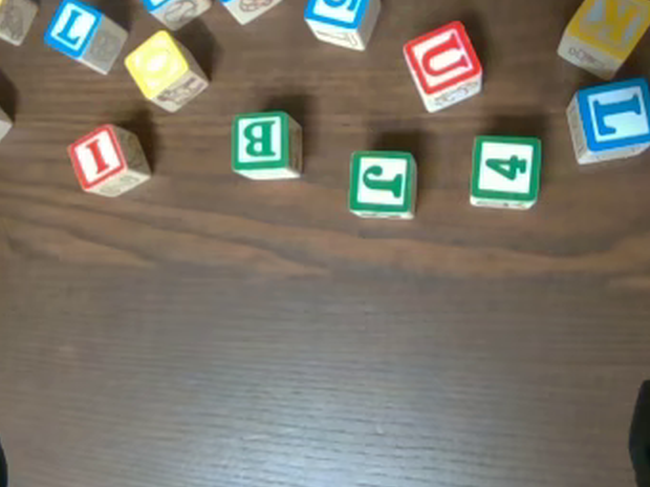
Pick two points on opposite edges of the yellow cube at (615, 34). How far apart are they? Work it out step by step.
True size ≈ 3.1 cm
Edge pixels: (578, 10), (635, 47)
Size in pixels = sqrt((635 - 578)^2 + (47 - 10)^2) = 68 px
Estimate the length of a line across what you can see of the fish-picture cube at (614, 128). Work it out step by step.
True size ≈ 3.4 cm
Edge pixels: (604, 84), (621, 157)
Size in pixels = sqrt((621 - 604)^2 + (157 - 84)^2) = 75 px
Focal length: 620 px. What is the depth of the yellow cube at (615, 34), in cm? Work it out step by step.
Depth = focal length * true size / size in pixels = 620 * 3.1 / 68 = 28.3 cm
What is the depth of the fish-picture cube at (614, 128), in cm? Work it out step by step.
Depth = focal length * true size / size in pixels = 620 * 3.4 / 75 = 28.1 cm
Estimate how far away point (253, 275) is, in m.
0.349
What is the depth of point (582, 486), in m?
0.296
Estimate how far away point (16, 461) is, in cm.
37.9
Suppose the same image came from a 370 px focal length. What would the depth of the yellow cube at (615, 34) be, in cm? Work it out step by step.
Depth = focal length * true size / size in pixels = 370 * 3.1 / 68 = 16.9 cm
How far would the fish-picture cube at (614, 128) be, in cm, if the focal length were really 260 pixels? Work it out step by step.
Depth = focal length * true size / size in pixels = 260 * 3.4 / 75 = 11.8 cm
